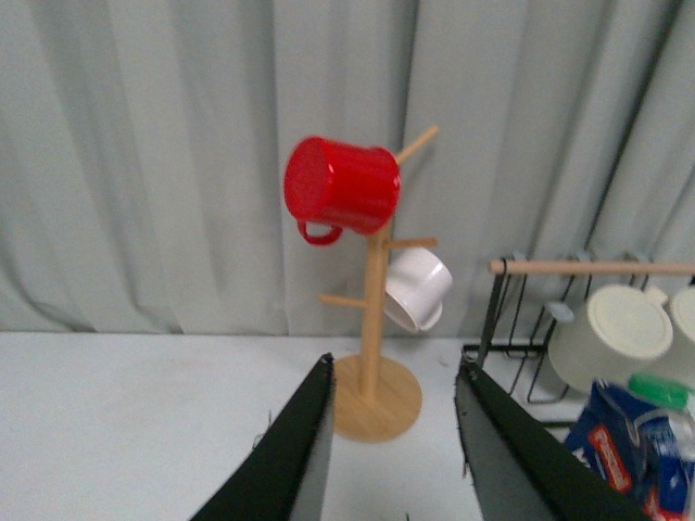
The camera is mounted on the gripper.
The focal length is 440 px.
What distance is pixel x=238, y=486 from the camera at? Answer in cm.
Maybe 6.2 cm.
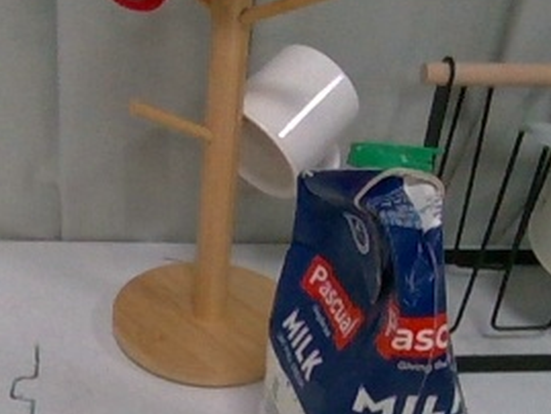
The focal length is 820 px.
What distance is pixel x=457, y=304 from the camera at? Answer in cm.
Maybe 60.0 cm.
